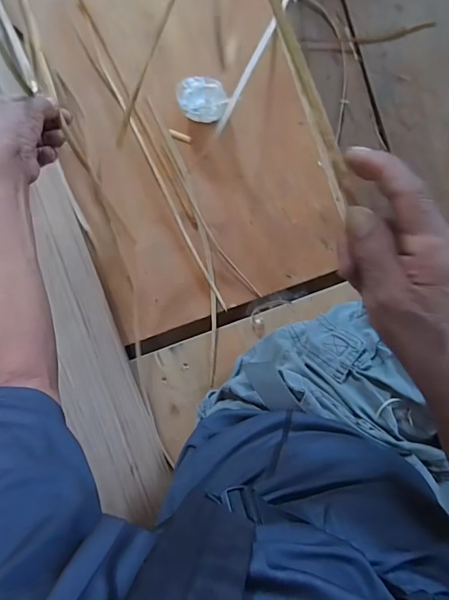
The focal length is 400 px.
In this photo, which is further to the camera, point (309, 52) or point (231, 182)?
point (309, 52)

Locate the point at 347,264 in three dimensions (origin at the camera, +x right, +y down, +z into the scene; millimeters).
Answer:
(76, -21, 245)

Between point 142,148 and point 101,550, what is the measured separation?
47.9 cm

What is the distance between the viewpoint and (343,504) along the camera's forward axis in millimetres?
308

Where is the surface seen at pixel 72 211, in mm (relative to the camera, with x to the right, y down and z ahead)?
(-210, -122, 551)

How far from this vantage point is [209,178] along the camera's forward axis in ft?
1.800

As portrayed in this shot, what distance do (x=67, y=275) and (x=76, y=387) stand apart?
0.474ft

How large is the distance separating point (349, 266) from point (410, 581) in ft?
0.719

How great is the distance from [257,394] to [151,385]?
0.672 feet

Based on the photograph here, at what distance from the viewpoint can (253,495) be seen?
295mm

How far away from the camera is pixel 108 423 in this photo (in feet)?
1.689

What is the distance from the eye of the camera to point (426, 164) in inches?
32.24

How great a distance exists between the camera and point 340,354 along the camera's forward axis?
0.442 m

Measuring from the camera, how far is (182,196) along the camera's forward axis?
55.1 cm

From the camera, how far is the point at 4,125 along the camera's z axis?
381 millimetres

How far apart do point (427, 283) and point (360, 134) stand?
2.372ft

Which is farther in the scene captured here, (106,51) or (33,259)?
(106,51)

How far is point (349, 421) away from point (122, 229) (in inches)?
15.04

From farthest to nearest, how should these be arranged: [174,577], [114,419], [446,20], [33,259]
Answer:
[446,20] > [114,419] > [33,259] > [174,577]

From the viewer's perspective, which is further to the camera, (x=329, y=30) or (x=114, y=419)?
(x=329, y=30)

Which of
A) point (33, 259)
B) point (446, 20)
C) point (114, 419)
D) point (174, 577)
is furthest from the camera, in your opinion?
point (446, 20)

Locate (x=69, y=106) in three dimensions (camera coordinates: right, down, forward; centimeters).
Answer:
(-21.3, -26.6, 54.9)

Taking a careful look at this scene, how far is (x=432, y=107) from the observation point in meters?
0.802
